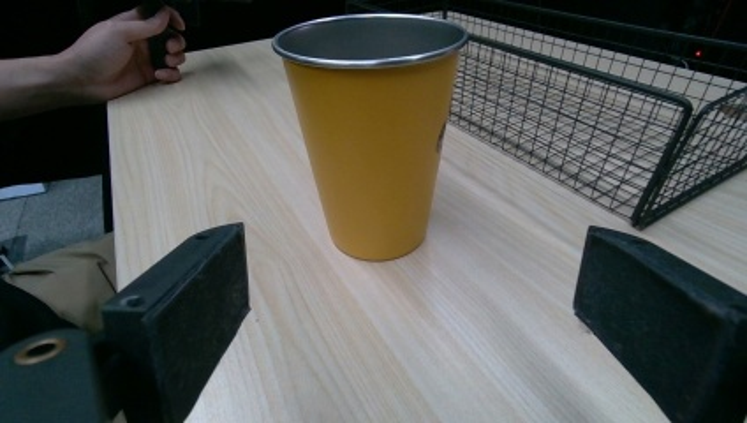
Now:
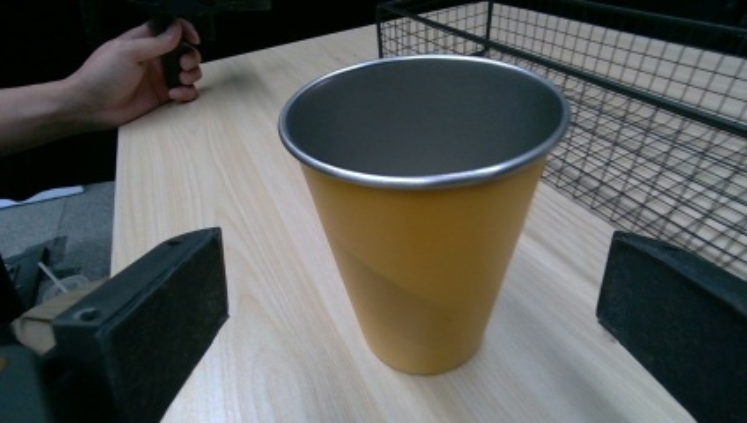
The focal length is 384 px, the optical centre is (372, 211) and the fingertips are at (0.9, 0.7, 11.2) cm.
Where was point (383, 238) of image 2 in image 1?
[345, 116]
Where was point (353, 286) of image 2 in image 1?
[323, 174]
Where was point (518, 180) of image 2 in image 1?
[435, 71]
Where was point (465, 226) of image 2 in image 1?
[401, 104]
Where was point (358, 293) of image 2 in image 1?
[327, 180]
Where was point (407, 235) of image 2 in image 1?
[362, 111]
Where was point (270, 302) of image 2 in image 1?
[254, 220]
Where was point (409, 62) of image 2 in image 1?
[366, 19]
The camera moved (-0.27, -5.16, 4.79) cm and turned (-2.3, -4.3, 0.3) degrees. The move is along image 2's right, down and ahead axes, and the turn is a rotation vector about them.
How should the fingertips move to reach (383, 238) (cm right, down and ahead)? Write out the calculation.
Match in image 1: (345, 116)
Lens distortion: small
Without the rotation = (345, 116) rotated by (2.3, 4.3, -0.3) degrees = (373, 100)
Parallax in y = 100 − 238 = -138 px
Pixels from centre = 100 − 211 = -111 px
Depth = (focal length × move down − pixels from centre × move ahead) ÷ parallax = (384 × (-5.16) − (-111) × 4.79) ÷ (-138) = (-1981.44 − (-531.69)) ÷ (-138) = -1449.75 ÷ (-138) = 10.5 cm
Right of the camera = (x − centre x) × depth ÷ focal length = (383 − 372) × 10.5 ÷ 384 = 0.3 cm
Down from the camera = (y − centre y) × depth ÷ focal length = (238 − 211) × 10.5 ÷ 384 = 0.7 cm
Offset = (right, down, depth) − fingertips = (0.3, 0.7, 10.5) − (0.9, 0.7, 11.2) = (-0.6, 0.0, -0.7) cm
Would the fingertips close on that exact spot? yes
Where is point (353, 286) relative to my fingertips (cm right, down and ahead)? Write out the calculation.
Match in image 1: (323, 174)
Lens distortion: small
Without the rotation = (323, 174) rotated by (2.3, 4.3, -0.3) degrees = (352, 159)
Parallax in y = 159 − 286 = -127 px
Pixels from centre = 159 − 211 = -52 px
Depth = (focal length × move down − pixels from centre × move ahead) ÷ parallax = (384 × (-5.16) − (-52) × 4.79) ÷ (-127) = (-1981.44 − (-249.08)) ÷ (-127) = -1732.36 ÷ (-127) = 13.6 cm
Right of the camera = (x − centre x) × depth ÷ focal length = (353 − 372) × 13.6 ÷ 384 = -0.7 cm
Down from the camera = (y − centre y) × depth ÷ focal length = (286 − 211) × 13.6 ÷ 384 = 2.7 cm
Offset = (right, down, depth) − fingertips = (-0.7, 2.7, 13.6) − (0.9, 0.7, 11.2) = (-1.6, 2.0, 2.4) cm
Would the fingertips close on that exact spot? no
